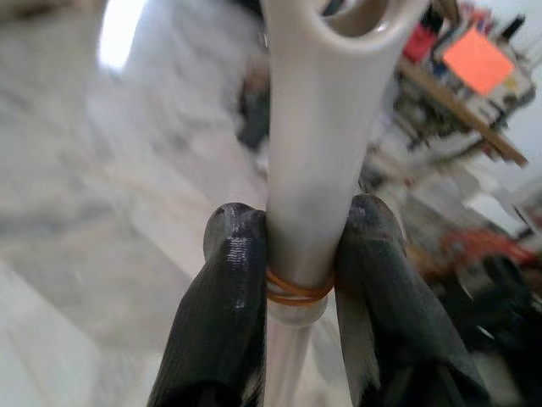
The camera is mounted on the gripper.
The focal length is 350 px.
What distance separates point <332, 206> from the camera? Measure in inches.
Around 3.0 inches.
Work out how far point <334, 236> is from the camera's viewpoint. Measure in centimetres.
Around 8.5 centimetres.
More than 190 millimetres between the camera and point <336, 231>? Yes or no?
no
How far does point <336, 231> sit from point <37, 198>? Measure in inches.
About 41.1 inches.
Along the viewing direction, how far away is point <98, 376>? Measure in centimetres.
Around 76.0 centimetres.
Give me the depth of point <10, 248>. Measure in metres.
Maybe 0.815 metres.
